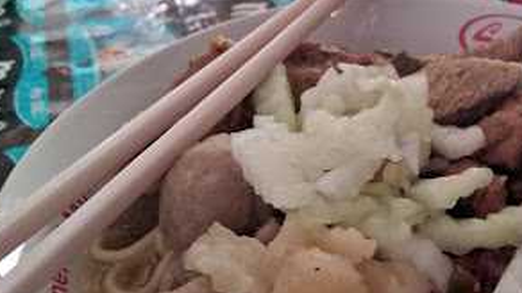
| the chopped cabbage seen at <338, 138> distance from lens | 0.29 m |
